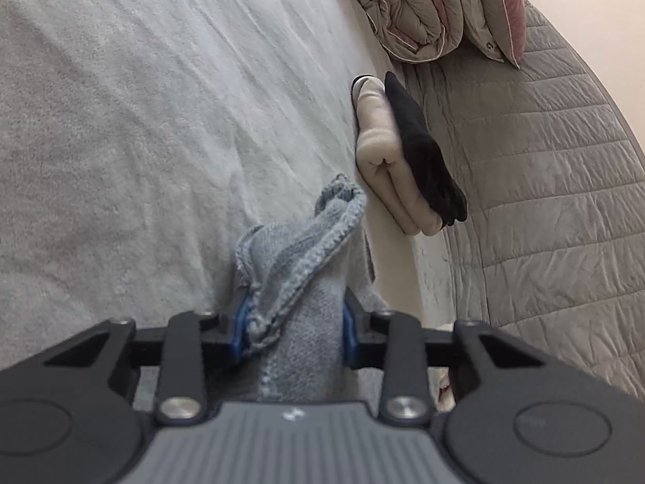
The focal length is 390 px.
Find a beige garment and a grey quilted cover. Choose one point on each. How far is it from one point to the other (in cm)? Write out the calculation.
Beige garment: at (385, 169), depth: about 43.1 cm
Grey quilted cover: at (563, 254), depth: about 68.0 cm
Difference across the image: about 50.0 cm
Depth difference = 68.0 - 43.1 = 24.9 cm
Straight-line distance = sqrt(difference across the image^2 + depth difference^2) = sqrt(50.0^2 + 24.9^2) = 55.9 cm
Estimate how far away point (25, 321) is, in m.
0.08
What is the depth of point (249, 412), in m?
0.06
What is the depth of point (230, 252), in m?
0.17
